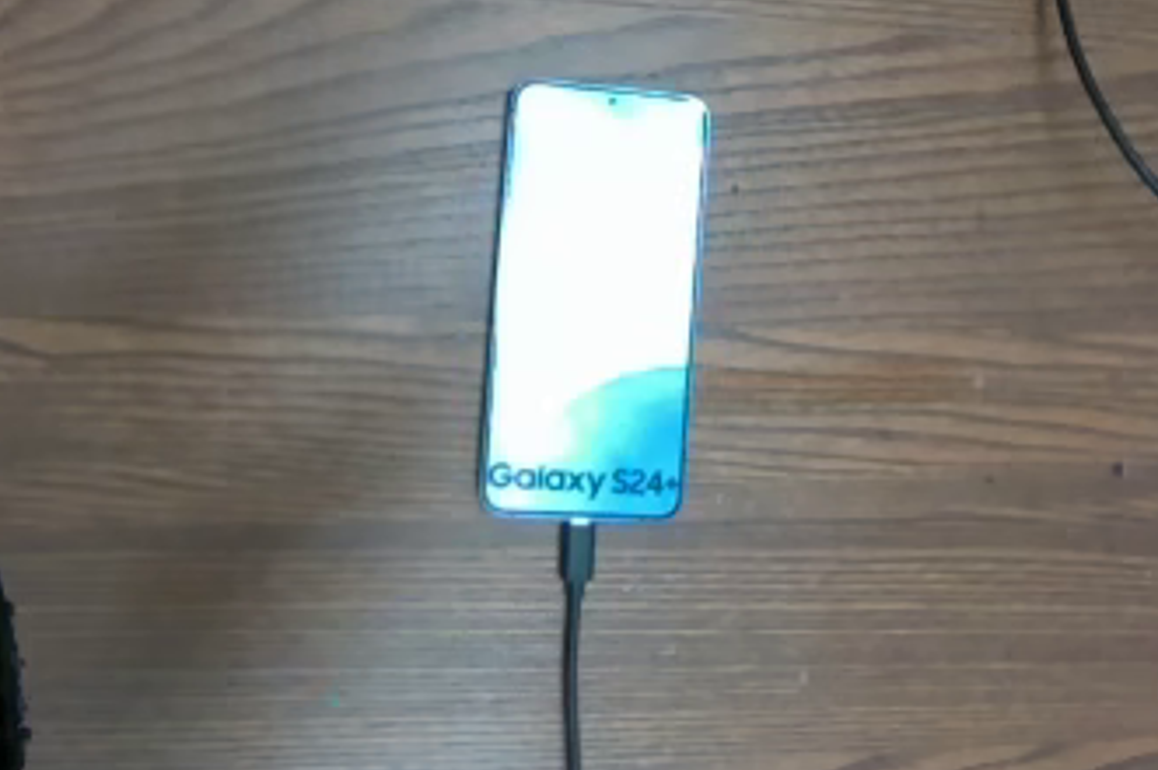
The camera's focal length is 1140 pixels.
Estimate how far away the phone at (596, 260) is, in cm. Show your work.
Physical size ~ 15.6 cm
Opposite edges: (579, 516), (609, 90)
Size in the image = sqrt((609 - 579)**2 + (516 - 90)**2) = 427 px
Depth = focal length * physical size / size in the image = 1140 * 15.6 / 427 = 41.6 cm
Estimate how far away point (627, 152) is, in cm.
42.3
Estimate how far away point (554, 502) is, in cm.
41.0
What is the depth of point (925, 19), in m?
0.459
